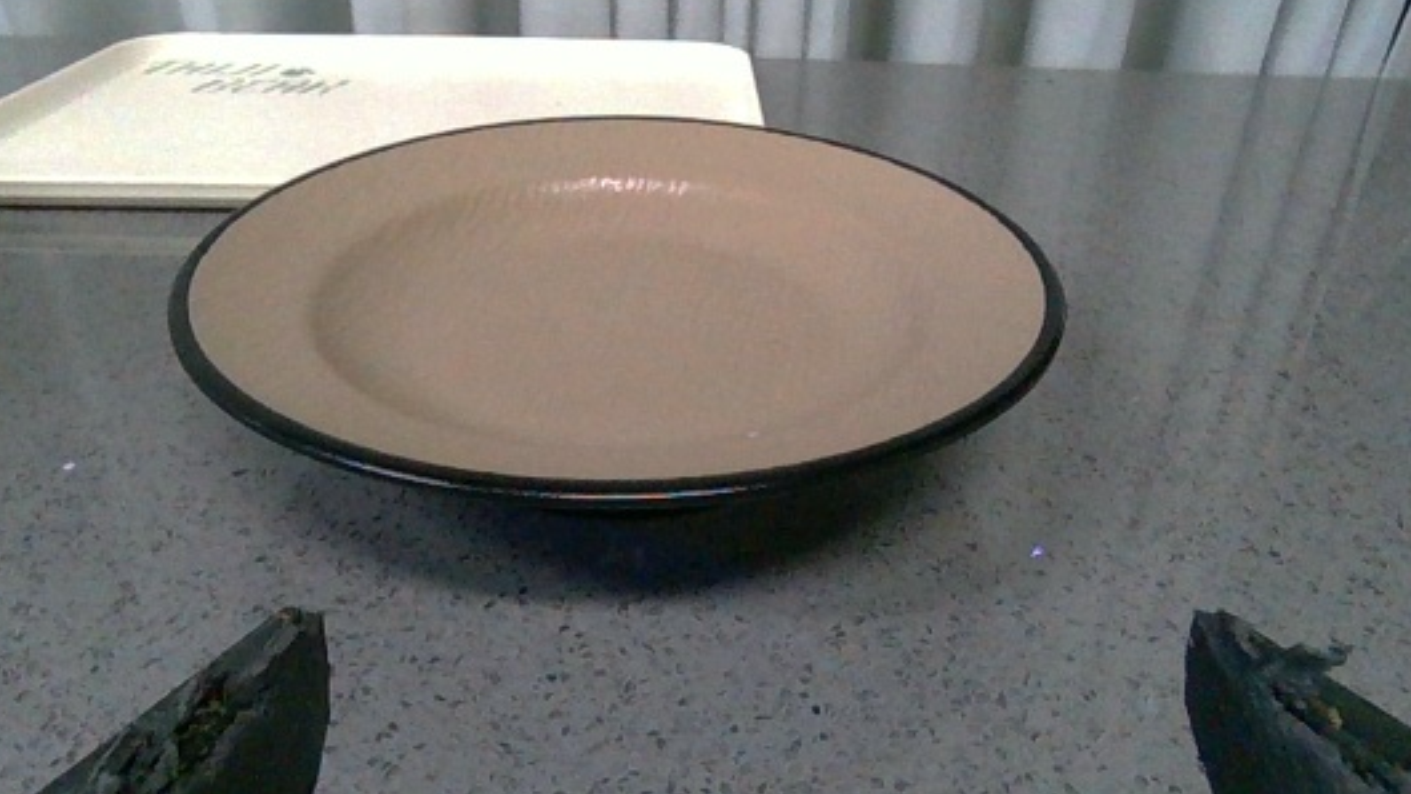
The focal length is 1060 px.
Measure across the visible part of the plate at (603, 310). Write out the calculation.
True size ≈ 21.1 cm
Edge pixels: (171, 311), (1063, 311)
Size in pixels = 1063 − 171 = 892 px
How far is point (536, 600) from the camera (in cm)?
23.9
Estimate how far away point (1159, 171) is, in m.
0.51
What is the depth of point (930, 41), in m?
0.68
